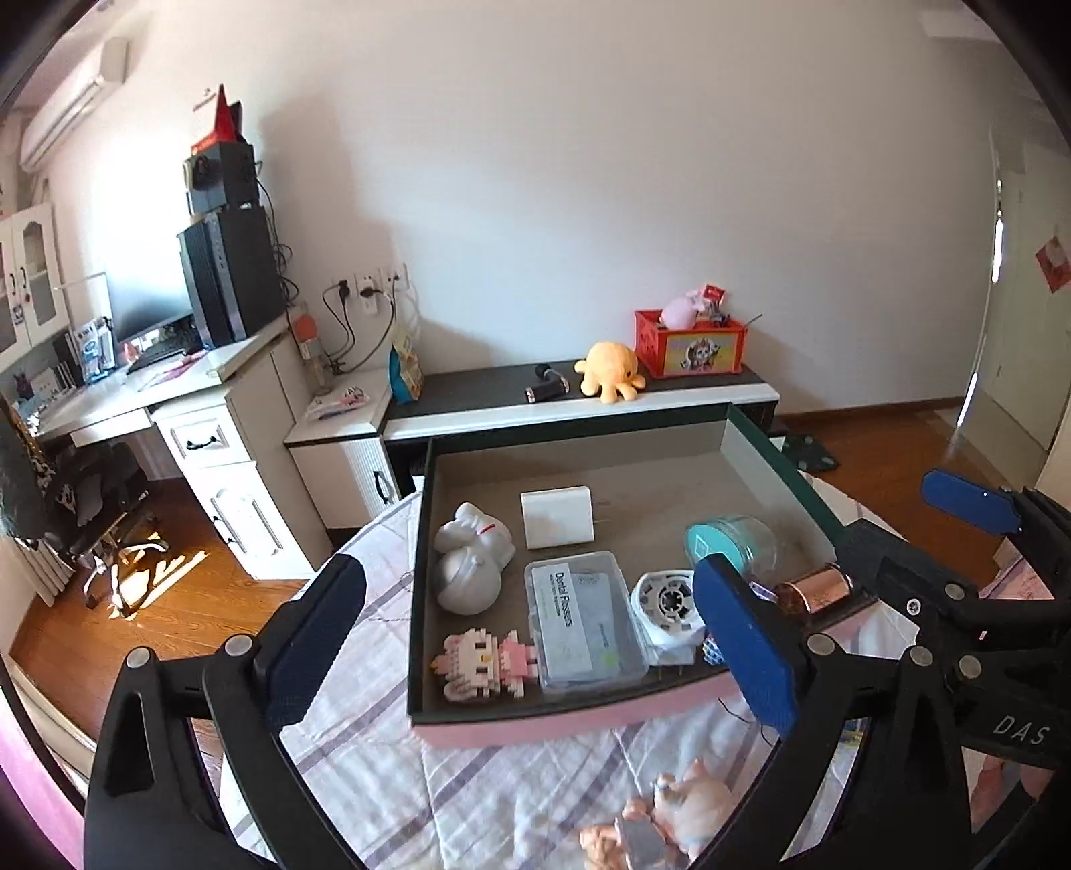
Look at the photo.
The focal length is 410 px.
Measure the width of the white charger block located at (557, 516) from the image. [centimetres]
My estimate is 5.0 cm.
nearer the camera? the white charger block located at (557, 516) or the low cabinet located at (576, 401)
Should be the white charger block.
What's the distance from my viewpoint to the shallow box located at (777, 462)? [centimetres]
29.0 cm, roughly.
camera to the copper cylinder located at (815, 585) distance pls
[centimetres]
I'd estimate 19.3 cm.
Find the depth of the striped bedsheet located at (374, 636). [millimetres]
Depth: 243 mm.
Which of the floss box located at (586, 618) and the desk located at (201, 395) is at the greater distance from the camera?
My answer is the desk.
